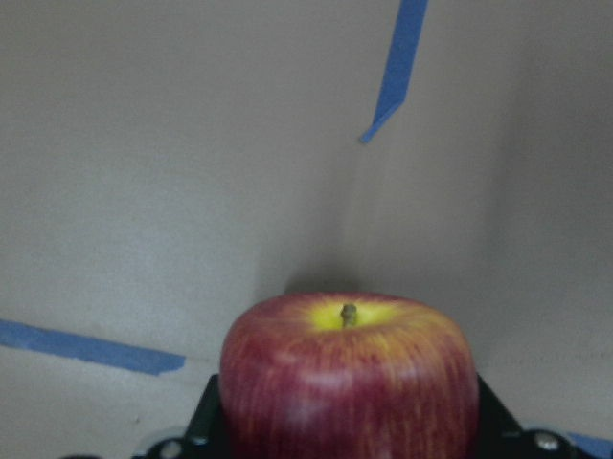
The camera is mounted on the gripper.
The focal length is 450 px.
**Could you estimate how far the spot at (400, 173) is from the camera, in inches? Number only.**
6.7

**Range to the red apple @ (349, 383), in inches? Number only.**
3.9

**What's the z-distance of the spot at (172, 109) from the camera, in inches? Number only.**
6.6

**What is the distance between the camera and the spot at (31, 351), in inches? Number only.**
6.8

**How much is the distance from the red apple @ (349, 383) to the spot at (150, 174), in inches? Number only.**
4.4

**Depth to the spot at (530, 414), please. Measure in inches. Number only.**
6.9

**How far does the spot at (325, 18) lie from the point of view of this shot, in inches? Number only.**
6.5

